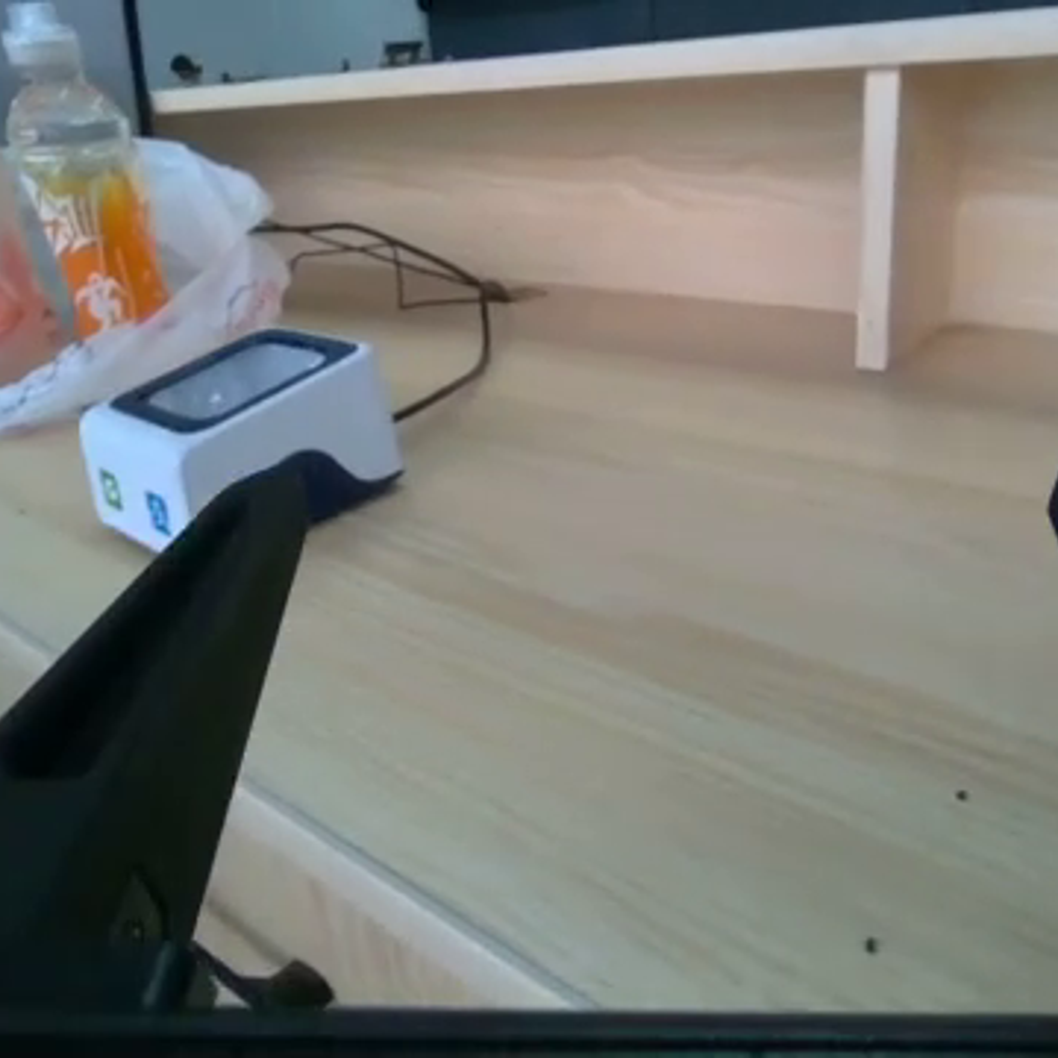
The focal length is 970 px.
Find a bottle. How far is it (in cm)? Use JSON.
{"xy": [69, 127], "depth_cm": 58.7}
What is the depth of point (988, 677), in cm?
27.5
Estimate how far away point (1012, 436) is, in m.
0.416
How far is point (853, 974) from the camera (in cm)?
19.9
